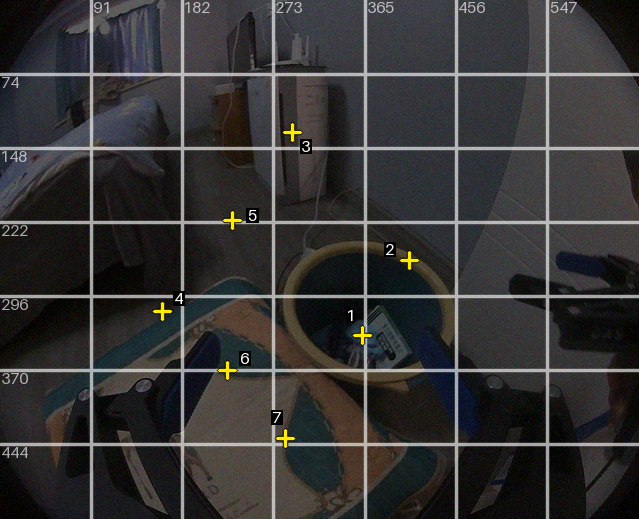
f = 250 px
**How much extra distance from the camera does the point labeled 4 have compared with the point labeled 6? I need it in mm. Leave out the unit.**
329

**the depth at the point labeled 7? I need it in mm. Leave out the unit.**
223

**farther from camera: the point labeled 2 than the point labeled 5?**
no

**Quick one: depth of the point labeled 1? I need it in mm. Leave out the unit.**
446

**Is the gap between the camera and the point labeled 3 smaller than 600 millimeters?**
no

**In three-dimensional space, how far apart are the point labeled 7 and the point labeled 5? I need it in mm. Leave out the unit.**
880

